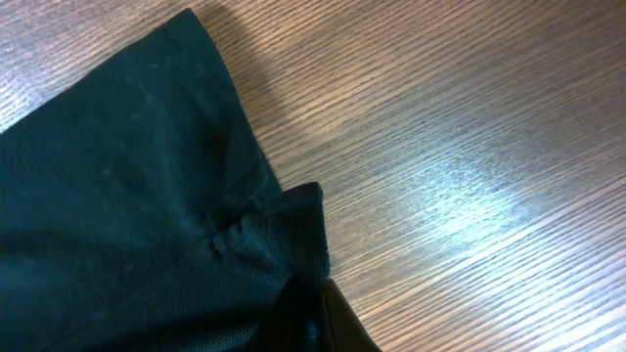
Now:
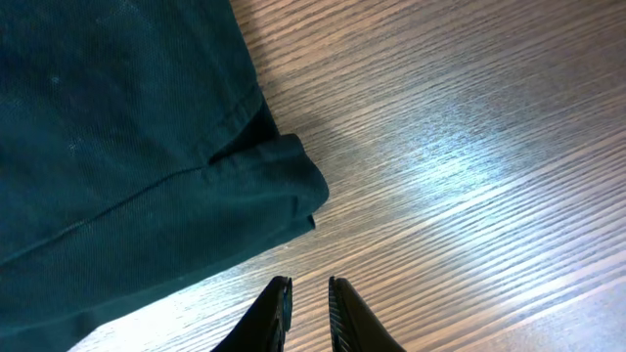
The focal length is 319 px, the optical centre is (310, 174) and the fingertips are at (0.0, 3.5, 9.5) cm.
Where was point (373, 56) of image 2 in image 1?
[369, 137]
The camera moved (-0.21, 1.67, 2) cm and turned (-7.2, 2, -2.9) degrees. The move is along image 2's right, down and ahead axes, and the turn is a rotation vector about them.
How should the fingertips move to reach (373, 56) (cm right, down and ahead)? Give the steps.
In image 1: (369, 137)
Lens distortion: small
Without the rotation = (369, 137) rotated by (7.2, -2, 2.9) degrees = (362, 99)
Parallax in y = 99 − 56 = 43 px
Pixels from centre = 99 − 174 = -75 px
Depth = (focal length × move down − pixels from centre × move ahead) ÷ parallax = (319 × 1.67 − (-75) × 2) ÷ 43 = (532.73 − (-150)) ÷ 43 = 682.73 ÷ 43 = 15.9 cm
Right of the camera = (x − centre x) × depth ÷ focal length = (373 − 310) × 15.9 ÷ 319 = 3.1 cm
Down from the camera = (y − centre y) × depth ÷ focal length = (56 − 174) × 15.9 ÷ 319 = -5.9 cm
From the fingertips = (right, down, depth) − fingertips = (3.1, -5.9, 15.9) − (0.0, 3.5, 9.5) = (3.1, -9.4, 6.4) cm
Would the fingertips close on that exact spot? no
